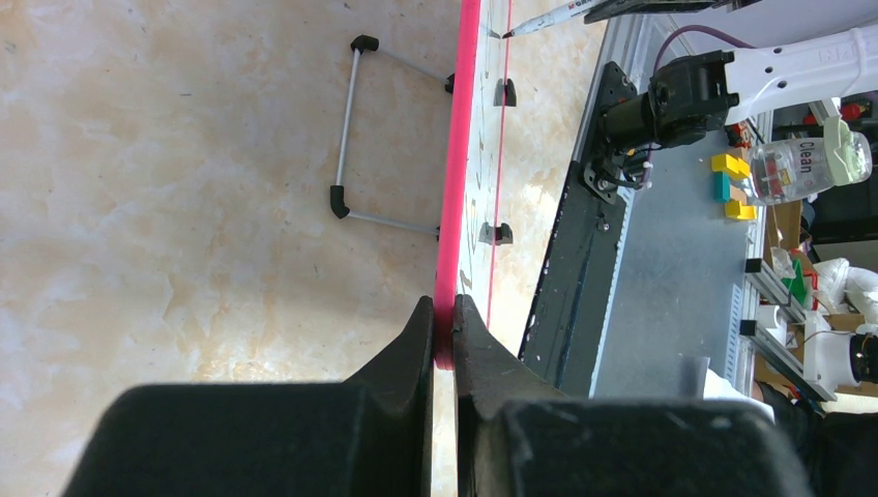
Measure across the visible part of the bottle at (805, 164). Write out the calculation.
Real span ≈ 10.2 cm
Edges: (798, 139), (814, 192)
Span in the image = sqrt((814 - 798)^2 + (192 - 139)^2) = 55 px
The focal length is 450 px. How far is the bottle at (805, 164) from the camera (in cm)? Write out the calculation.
Distance = focal length * real span / span in the image = 450 * 10.2 / 55 = 83.5 cm
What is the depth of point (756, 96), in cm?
44.3
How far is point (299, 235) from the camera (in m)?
0.331
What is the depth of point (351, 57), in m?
0.372
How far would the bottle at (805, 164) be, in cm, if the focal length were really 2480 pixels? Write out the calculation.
Distance = focal length * real span / span in the image = 2480 * 10.2 / 55 = 459.9 cm
